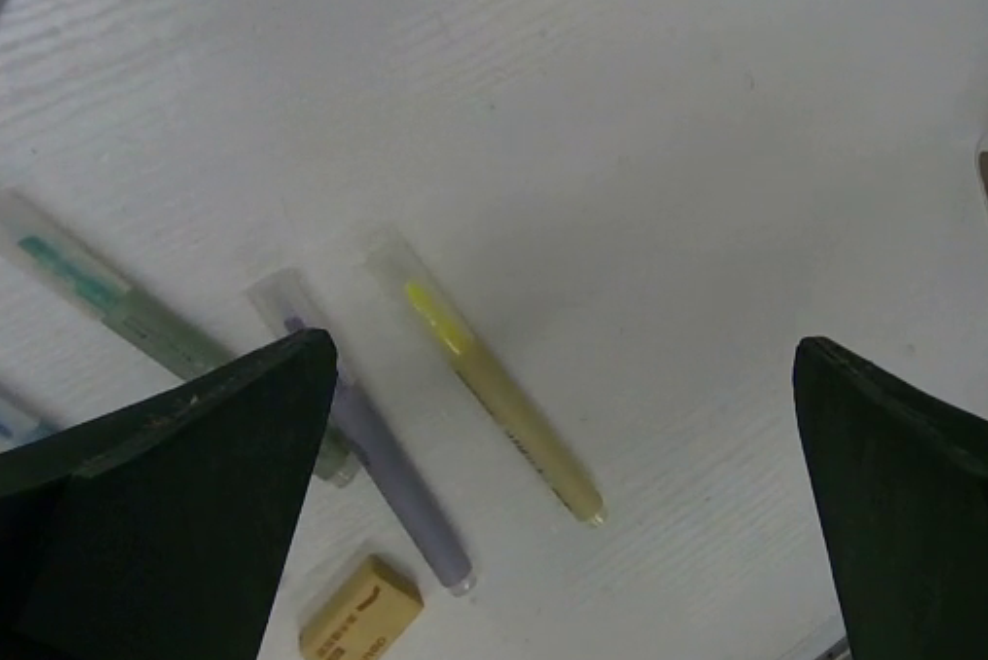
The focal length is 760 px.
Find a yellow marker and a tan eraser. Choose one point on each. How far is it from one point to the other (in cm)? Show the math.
Yellow marker: pixel (471, 361), depth ≈ 23.4 cm
Tan eraser: pixel (376, 604), depth ≈ 23.1 cm
Difference across the image ≈ 8.0 cm
Depth difference = 23.4 − 23.1 = 0.3 cm
Straight-line distance = √(difference across the image² + depth difference²) = √(8.0² + 0.3²) = 8.0 cm
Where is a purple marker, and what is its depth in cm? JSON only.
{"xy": [281, 298], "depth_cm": 21.5}
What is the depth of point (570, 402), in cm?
25.4
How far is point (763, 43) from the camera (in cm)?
25.6
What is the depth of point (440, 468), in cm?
24.1
